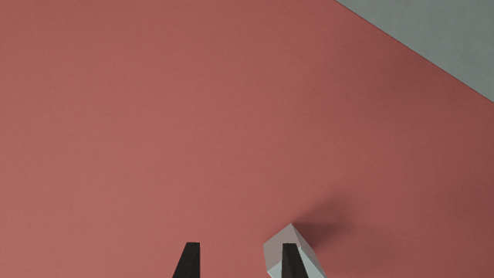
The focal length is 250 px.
Taken left-right from the claw, the block is located 2.8 centimetres right.
Taken left-right from the claw, the point at (147, 264) is located 8.8 centimetres left.
Taken left-right from the claw, the point at (316, 93) is located 6.5 centimetres right.
Taken left-right from the claw, the point at (443, 174) is located 18.3 centimetres right.
In the pointing direction, the distance still to close between the jaws and the block is 7.0 centimetres.
Looking down the gripper's axis, the fingertips are behind the point at (316, 93) by 10.2 centimetres.
